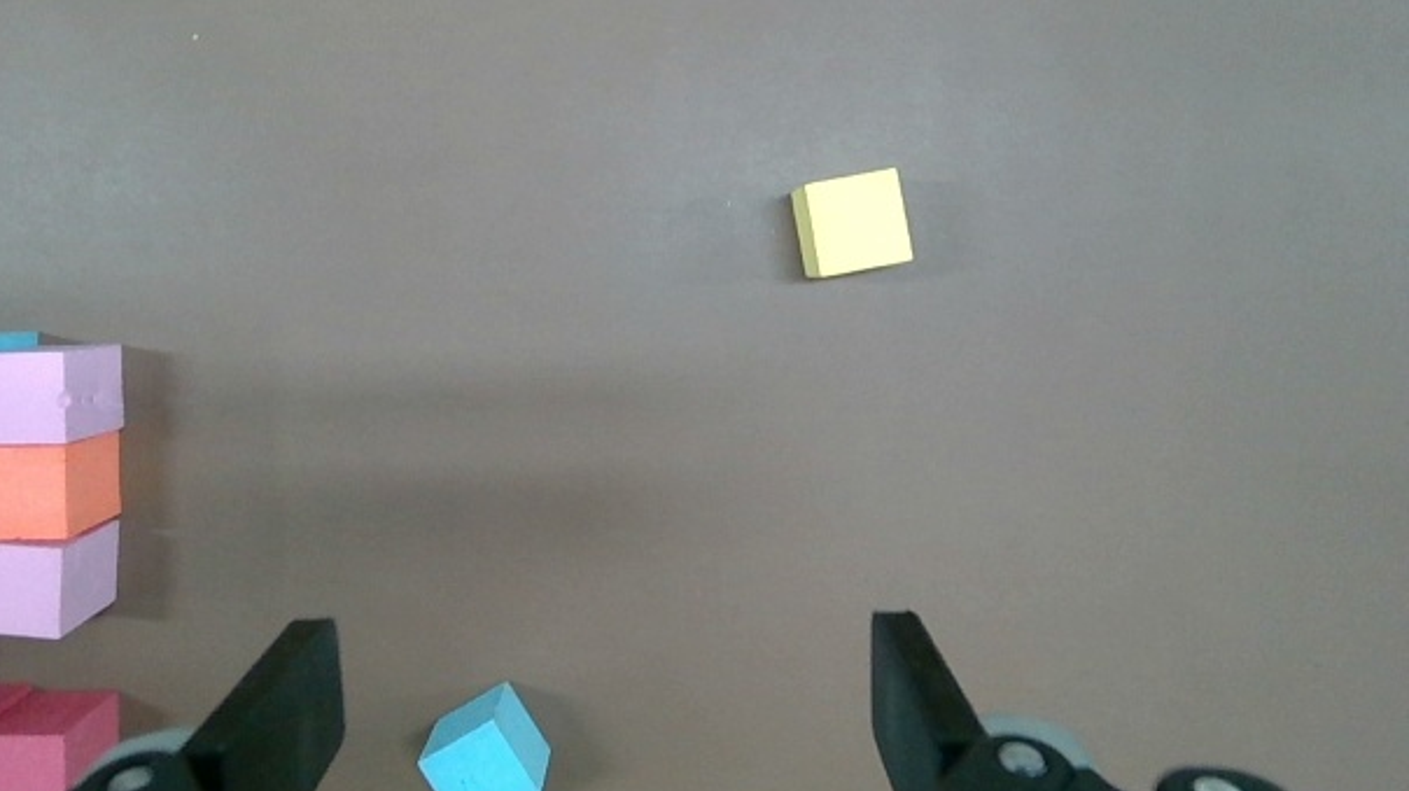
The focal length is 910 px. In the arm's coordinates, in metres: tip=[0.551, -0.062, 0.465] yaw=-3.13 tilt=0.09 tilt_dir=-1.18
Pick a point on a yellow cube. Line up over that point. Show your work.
Yellow cube: pixel (852, 218)
Spot straight below the gripper: (668, 359)
Gap right in the image: about 0.116 m
Gap up in the image: about 0.093 m
Image right, in the arm's axes = (cos(yaw), sin(yaw)) = (cos(-3.13), sin(-3.13)) = (-1.000, -0.012)
Image up, in the arm's axes = (-sin(yaw), cos(yaw)) = (0.012, -1.000)
Move = gap right * image right + gap up * image up = 0.116 * (-1.000, -0.012) + 0.093 * (0.012, -1.000) = (-0.115, -0.094) m
Target = tip + move = (0.551, -0.062) + (-0.115, -0.094) = (0.436, -0.156) m
Length of the move = sqrt((-0.115)^2 + (-0.094)^2) = 0.149 m
Lined up before the move (within 0.02 m)? 0.149 >= 0.02, so no
